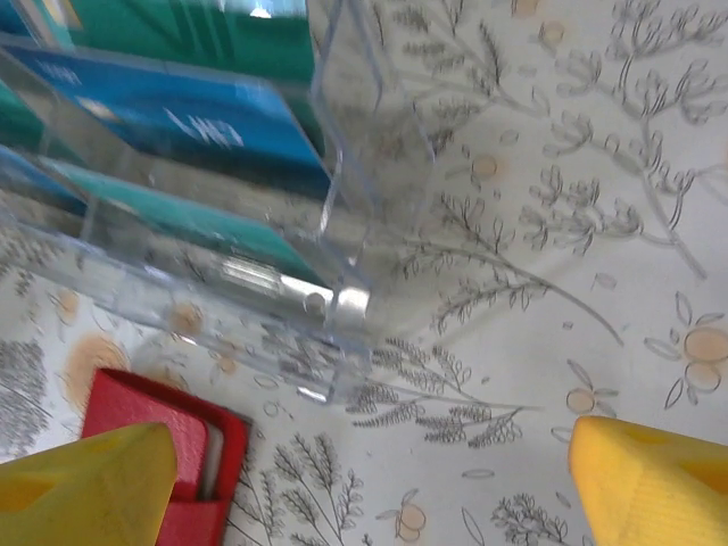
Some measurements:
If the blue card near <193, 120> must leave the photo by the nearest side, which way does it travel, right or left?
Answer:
left
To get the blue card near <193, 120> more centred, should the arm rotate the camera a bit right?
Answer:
no
